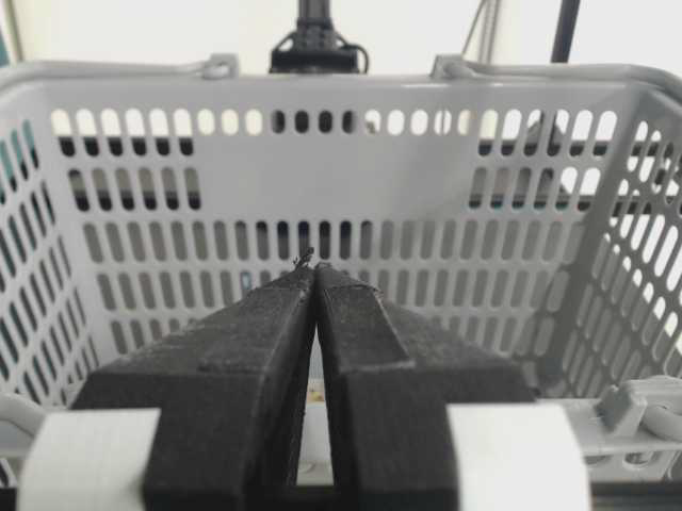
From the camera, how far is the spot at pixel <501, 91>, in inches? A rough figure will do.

17 inches

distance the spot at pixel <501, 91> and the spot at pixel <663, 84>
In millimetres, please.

99 millimetres

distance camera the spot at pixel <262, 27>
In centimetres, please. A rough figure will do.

116 centimetres

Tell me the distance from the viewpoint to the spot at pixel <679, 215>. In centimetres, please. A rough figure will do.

40 centimetres

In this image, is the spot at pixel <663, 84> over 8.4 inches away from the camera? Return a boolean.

true

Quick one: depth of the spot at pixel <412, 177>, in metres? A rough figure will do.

0.47 metres

